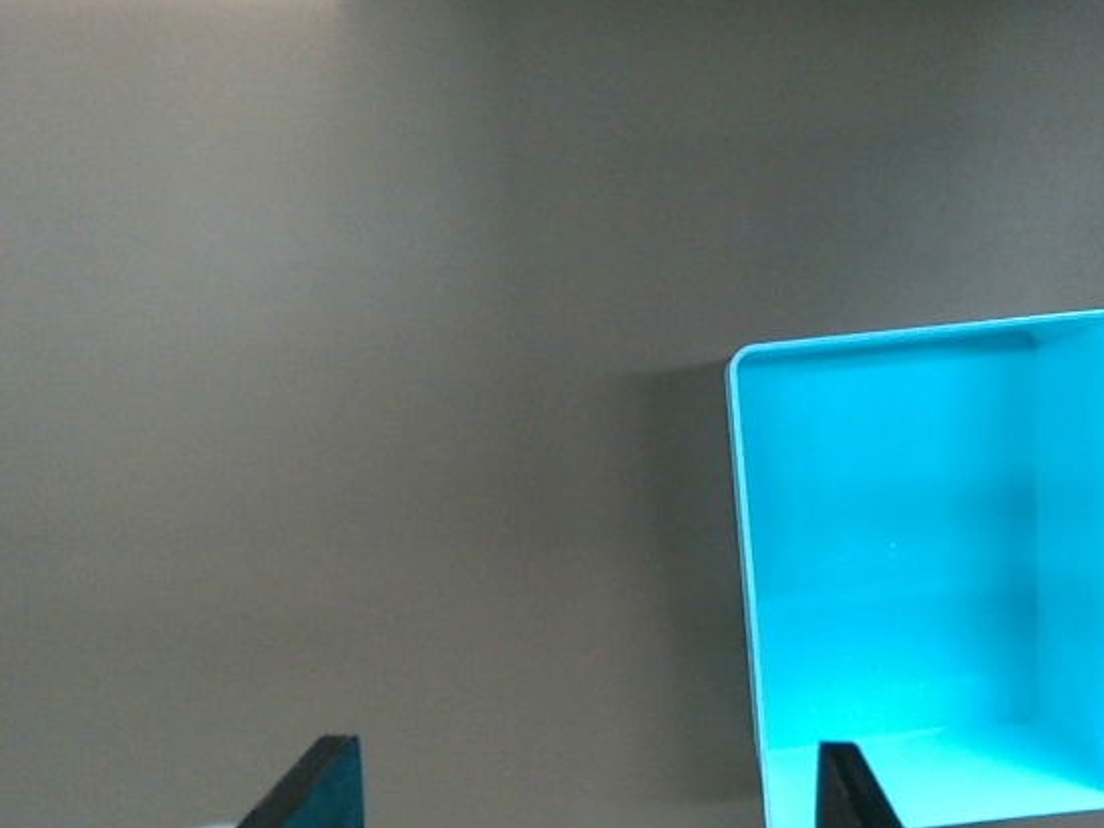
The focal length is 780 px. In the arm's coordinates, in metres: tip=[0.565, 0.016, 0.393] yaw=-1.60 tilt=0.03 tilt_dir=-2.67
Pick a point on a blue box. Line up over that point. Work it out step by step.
Blue box: at (936, 477)
Where the gripper would land: (618, 482)
Offset right in the picture ≈ 0.223 m
Offset up in the picture ≈ -0.001 m
Picture right, in the arm's axes = (cos(yaw), sin(yaw)) = (cos(-1.60), sin(-1.60)) = (-0.029, -1.000)
Picture up, in the arm's axes = (-sin(yaw), cos(yaw)) = (1.000, -0.029)
Move = offset right * picture right + offset up * picture up = 0.223 * (-0.029, -1.000) + (-0.001) * (1.000, -0.029) = (-0.007, -0.223) m
Goal = tip + move = (0.565, 0.016) + (-0.007, -0.223) = (0.558, -0.207) m
Distance to move = sqrt((-0.007)^2 + (-0.223)^2) = 0.223 m
Already lined up (within 0.02 m)? 0.223 >= 0.02, so no
